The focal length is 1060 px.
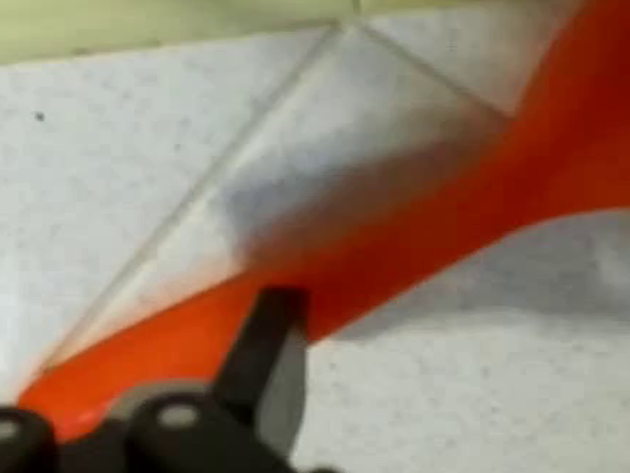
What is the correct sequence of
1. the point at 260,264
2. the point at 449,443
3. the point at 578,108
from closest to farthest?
the point at 578,108
the point at 260,264
the point at 449,443

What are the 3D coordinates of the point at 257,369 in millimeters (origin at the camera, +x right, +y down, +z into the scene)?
(-7, 17, 137)

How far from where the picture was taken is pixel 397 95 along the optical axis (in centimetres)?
14.7

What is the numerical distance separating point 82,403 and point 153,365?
1.6 centimetres

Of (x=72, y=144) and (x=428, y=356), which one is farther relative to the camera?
(x=428, y=356)

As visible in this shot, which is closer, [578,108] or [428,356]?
[578,108]

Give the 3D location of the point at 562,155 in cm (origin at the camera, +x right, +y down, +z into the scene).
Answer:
(3.3, -1.1, 14.2)

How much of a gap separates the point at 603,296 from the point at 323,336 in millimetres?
46

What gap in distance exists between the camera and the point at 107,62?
144 millimetres

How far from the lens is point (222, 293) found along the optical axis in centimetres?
16.8

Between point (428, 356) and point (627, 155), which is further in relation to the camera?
point (428, 356)

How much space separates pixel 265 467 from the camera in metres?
0.11

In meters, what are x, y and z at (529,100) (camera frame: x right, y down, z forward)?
(0.029, -0.018, 0.143)

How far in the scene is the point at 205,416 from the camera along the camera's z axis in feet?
0.39

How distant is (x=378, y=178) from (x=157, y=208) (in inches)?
1.35

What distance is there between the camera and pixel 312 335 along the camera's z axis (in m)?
0.17

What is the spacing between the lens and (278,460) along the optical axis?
4.32 inches

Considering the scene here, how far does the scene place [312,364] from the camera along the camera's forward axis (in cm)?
18.5

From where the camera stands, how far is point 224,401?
0.13 m

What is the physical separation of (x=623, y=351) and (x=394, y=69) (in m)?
0.07

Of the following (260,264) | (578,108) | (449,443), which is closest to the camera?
(578,108)
